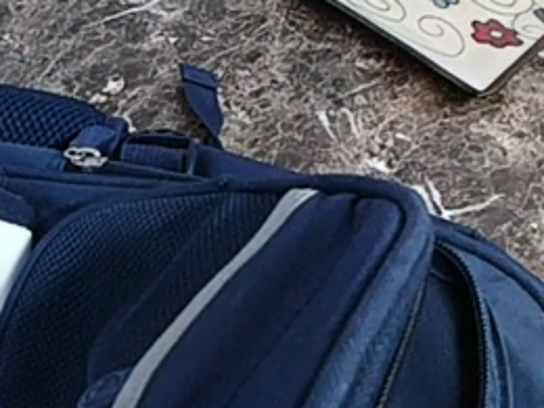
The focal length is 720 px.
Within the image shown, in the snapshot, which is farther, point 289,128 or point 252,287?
point 289,128

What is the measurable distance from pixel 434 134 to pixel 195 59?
0.156 meters

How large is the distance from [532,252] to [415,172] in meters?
0.083

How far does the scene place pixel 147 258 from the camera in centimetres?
20.9

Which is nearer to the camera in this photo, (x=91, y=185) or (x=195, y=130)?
(x=91, y=185)

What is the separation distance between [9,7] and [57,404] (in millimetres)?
351

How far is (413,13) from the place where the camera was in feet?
1.642

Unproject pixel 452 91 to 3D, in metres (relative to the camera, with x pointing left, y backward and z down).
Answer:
(-0.121, -0.470, -0.077)

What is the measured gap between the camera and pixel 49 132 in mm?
274

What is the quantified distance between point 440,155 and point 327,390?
0.346m

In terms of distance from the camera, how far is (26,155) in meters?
0.252

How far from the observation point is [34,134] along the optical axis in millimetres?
273

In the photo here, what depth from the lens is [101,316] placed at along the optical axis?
207mm

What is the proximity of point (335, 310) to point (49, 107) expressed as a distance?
20.1cm

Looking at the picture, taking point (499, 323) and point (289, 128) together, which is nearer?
point (499, 323)

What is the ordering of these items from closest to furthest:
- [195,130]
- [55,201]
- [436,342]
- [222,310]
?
[222,310], [436,342], [55,201], [195,130]

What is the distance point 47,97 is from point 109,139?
41 millimetres

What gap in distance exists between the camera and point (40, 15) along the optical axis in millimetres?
460

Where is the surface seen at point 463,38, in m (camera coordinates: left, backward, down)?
(-0.136, -0.492, -0.118)

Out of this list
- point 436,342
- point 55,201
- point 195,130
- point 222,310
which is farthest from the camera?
point 195,130

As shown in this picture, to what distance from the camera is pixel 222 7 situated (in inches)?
19.15

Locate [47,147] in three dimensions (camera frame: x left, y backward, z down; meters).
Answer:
(0.087, -0.269, -0.023)

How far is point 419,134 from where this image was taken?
438 mm
